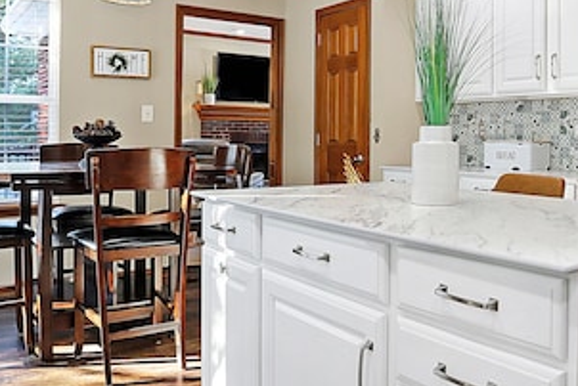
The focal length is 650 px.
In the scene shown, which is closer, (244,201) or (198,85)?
(244,201)

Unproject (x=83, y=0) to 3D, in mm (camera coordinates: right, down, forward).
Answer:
(-1468, -1418, 5055)

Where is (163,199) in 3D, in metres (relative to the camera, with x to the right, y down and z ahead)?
(-1.01, 0.04, 5.73)

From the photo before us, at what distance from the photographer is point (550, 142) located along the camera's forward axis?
4099 millimetres

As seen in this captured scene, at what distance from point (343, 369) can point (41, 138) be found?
4.08 m

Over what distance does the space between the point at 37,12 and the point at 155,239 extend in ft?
8.50

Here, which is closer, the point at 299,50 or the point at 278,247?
the point at 278,247

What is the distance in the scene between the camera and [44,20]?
16.7 ft

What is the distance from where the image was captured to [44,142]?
512cm

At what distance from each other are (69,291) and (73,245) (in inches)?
57.7

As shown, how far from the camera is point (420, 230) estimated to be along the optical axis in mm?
1417

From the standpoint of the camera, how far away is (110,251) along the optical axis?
3.16 meters

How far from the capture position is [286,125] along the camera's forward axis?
5932 millimetres

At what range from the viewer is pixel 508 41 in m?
3.95

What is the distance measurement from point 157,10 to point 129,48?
39 centimetres

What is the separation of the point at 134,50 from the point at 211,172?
187cm

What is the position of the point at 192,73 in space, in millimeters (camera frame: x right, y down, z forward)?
(-1243, -1610, 8996)

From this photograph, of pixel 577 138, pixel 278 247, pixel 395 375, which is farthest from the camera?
pixel 577 138

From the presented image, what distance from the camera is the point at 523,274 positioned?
1116 millimetres

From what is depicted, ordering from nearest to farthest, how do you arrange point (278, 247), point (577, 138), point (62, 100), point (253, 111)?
1. point (278, 247)
2. point (577, 138)
3. point (62, 100)
4. point (253, 111)

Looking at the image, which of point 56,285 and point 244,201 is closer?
point 244,201

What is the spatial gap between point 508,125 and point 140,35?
2.90 m

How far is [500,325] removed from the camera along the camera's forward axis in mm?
1164
